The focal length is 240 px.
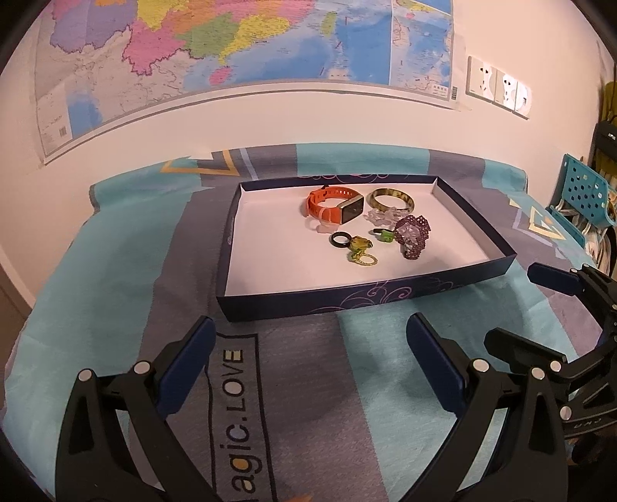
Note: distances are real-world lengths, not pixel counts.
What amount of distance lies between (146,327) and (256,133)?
0.33m

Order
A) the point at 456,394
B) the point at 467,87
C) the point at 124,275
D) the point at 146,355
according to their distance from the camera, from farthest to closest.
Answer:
the point at 467,87 > the point at 124,275 > the point at 146,355 > the point at 456,394

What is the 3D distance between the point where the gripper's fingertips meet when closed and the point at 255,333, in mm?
63

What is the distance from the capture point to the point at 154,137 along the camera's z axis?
318 mm

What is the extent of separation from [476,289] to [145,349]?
30.8cm

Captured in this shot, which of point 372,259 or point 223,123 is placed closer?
point 372,259

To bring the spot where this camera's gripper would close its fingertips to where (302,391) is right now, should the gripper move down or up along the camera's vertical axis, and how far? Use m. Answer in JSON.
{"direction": "down", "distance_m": 0.058}

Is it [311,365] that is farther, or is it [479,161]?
[479,161]

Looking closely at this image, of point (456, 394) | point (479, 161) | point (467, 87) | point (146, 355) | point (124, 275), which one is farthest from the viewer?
point (479, 161)

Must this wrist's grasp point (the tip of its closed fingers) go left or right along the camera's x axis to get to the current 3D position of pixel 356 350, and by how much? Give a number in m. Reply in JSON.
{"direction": "right", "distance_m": 0.034}

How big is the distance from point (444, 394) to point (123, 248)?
344 mm

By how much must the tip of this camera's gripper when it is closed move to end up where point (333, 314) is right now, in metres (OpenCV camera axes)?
(0.019, 0.016, 0.052)

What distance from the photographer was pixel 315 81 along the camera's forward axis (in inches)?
12.18

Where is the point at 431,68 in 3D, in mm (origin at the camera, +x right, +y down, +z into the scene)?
(221, -330, 293)

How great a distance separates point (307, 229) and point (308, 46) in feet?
0.95

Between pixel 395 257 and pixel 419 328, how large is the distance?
14.2cm

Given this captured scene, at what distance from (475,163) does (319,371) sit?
1.717 feet

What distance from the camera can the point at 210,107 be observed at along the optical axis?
31.1 cm

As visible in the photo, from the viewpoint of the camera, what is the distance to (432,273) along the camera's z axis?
172 millimetres

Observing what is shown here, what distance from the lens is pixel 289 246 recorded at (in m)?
0.24

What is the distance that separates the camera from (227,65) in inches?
10.62

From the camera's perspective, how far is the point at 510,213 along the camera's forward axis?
1.022 ft

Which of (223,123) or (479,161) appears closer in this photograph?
(223,123)

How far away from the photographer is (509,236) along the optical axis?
0.856ft

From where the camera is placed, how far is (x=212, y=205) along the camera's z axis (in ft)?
0.99

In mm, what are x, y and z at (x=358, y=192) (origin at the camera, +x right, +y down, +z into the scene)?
(60, -71, 288)

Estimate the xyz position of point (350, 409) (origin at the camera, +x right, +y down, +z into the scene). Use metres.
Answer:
(0.026, 0.102, 0.126)
